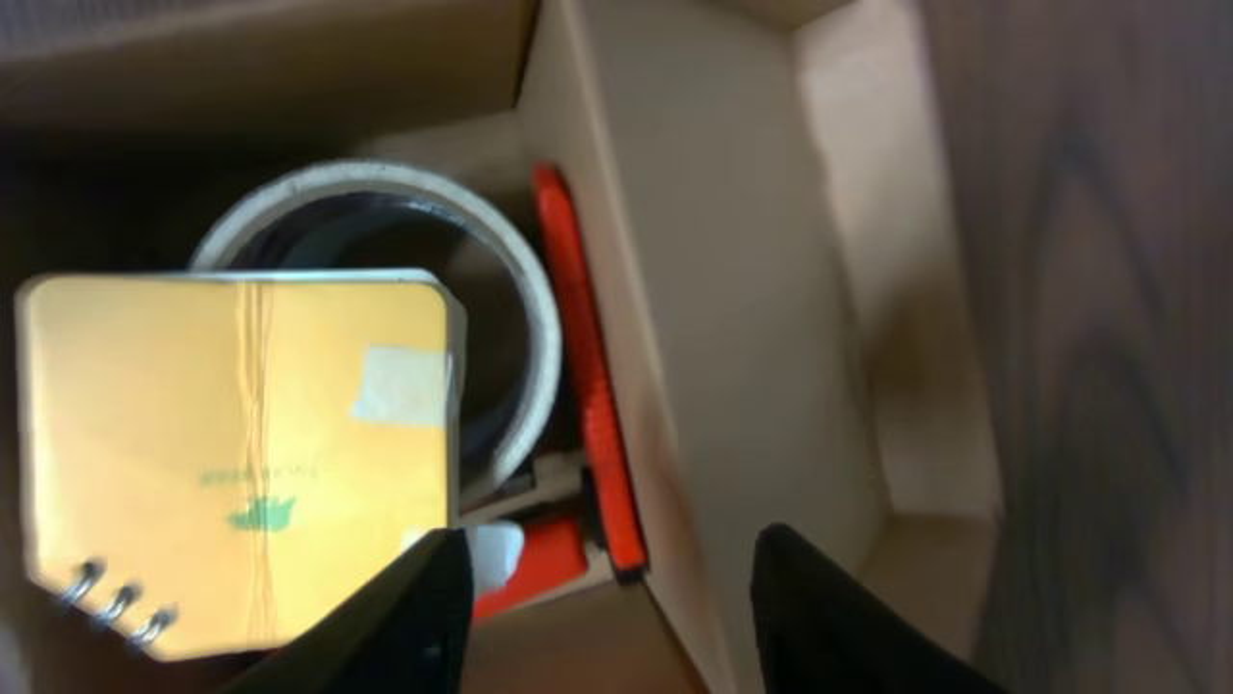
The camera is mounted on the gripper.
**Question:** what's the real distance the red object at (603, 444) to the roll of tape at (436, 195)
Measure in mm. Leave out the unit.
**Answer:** 87

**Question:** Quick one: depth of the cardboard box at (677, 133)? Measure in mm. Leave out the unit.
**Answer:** 157

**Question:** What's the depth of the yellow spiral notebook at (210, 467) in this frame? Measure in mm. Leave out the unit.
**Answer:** 128

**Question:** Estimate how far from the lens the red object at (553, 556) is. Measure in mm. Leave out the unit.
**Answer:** 210

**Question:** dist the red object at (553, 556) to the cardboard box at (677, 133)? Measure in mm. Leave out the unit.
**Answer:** 140

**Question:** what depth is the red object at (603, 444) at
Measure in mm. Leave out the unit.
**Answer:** 190

